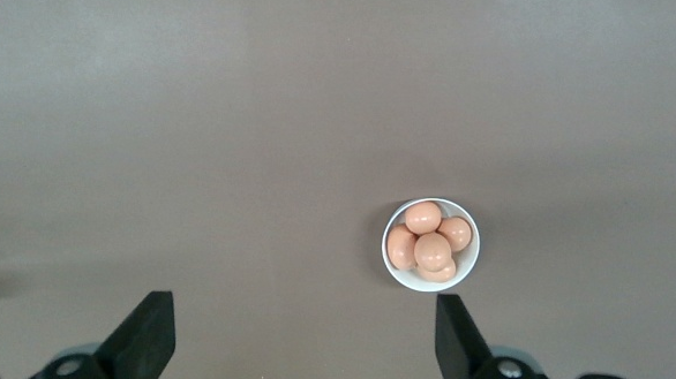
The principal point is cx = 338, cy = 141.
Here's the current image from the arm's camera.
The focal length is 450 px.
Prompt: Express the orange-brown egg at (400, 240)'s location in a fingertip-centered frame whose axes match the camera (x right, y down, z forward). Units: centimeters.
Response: (8.6, 6.0, 37.6)

